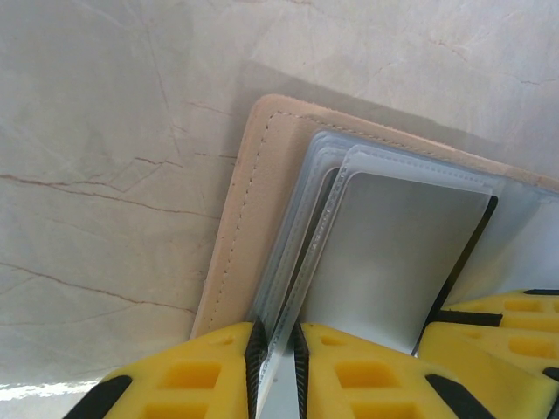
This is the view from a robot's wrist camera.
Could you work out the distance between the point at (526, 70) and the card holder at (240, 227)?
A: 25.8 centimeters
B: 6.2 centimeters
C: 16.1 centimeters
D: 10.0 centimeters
D
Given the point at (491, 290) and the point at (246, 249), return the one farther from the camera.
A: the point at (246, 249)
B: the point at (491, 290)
B
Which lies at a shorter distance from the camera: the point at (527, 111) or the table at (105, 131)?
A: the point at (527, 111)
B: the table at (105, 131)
B
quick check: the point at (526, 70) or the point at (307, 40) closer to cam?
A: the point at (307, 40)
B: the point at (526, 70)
A
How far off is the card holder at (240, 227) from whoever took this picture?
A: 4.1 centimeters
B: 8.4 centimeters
B
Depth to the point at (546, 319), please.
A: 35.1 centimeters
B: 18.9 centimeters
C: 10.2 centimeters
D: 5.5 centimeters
C
